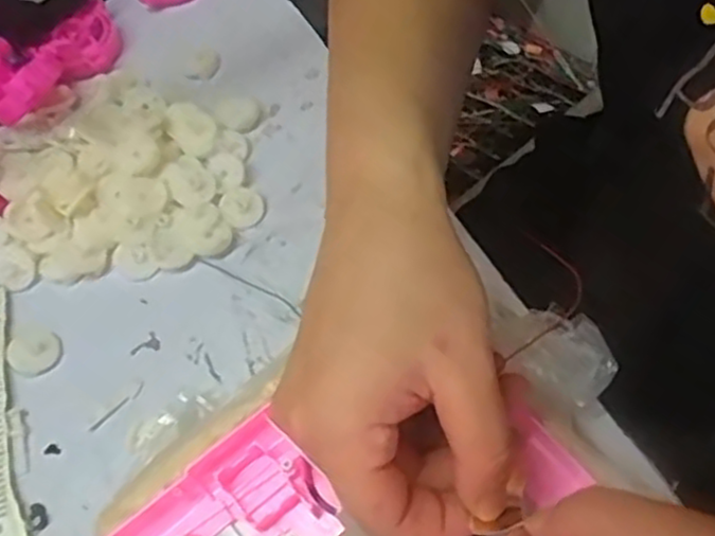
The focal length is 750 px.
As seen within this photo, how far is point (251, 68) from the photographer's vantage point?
1.527ft

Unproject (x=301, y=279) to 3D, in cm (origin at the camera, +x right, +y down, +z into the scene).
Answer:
(-2.7, 0.6, 39.3)

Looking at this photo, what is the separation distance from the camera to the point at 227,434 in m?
0.313

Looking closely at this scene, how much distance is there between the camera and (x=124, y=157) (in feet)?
1.371

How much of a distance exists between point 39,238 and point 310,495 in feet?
0.685

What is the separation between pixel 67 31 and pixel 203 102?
9.8 centimetres

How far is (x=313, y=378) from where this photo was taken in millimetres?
236

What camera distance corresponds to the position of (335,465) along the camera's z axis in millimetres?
234

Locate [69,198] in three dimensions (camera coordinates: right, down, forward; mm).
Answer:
(-147, -35, 409)

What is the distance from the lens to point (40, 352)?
0.385 metres

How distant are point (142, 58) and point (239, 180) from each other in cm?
11.9

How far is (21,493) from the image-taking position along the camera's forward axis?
35.3cm

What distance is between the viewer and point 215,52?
1.550ft

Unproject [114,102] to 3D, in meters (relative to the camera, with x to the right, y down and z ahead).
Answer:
(-0.138, -0.096, 0.455)

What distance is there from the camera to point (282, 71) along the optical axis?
46.1cm

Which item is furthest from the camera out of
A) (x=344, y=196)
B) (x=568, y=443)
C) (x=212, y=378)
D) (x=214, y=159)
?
(x=214, y=159)

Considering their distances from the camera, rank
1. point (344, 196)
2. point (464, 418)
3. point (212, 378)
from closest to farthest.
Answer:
point (464, 418)
point (344, 196)
point (212, 378)

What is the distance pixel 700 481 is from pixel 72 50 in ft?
1.395

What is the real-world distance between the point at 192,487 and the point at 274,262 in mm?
131

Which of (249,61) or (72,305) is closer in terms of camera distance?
(72,305)

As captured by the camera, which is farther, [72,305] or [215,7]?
[215,7]

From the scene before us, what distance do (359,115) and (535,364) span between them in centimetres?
13.0

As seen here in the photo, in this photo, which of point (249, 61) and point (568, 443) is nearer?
point (568, 443)
